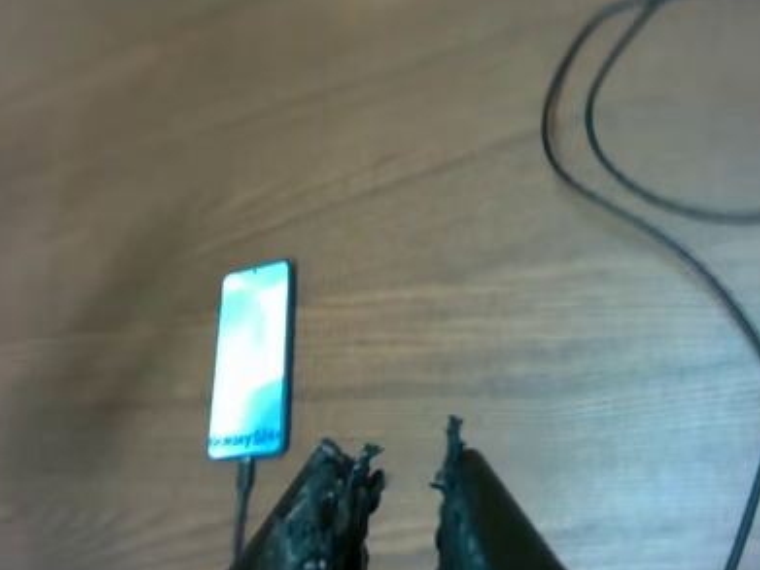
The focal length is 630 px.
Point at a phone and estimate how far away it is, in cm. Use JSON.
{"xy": [249, 403], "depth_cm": 49.8}
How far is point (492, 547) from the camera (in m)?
0.06
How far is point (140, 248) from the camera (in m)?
0.64
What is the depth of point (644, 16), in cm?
47.5
